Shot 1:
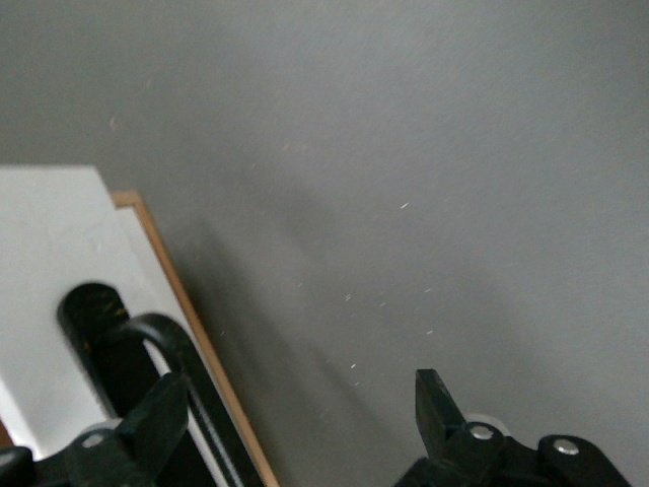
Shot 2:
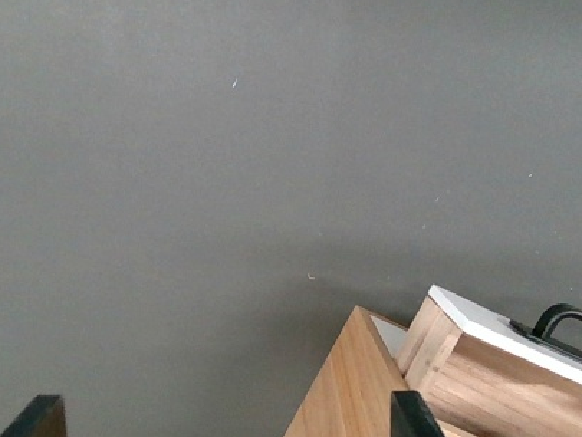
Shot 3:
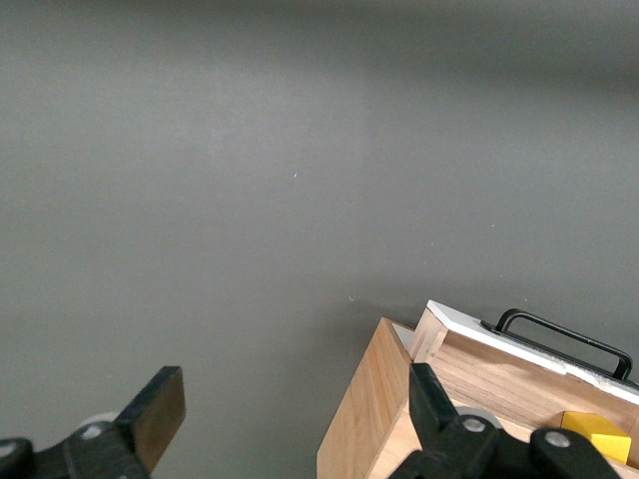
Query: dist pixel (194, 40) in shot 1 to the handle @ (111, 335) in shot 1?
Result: The handle @ (111, 335) in shot 1 lies at a distance from pixel (194, 40) in shot 1 of about 0.228 metres.
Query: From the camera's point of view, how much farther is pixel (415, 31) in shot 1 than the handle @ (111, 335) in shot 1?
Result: How much farther pixel (415, 31) in shot 1 is than the handle @ (111, 335) in shot 1 from the camera: 0.095 metres.
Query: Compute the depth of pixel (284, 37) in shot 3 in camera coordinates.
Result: The camera sees pixel (284, 37) in shot 3 at a depth of 0.535 metres.
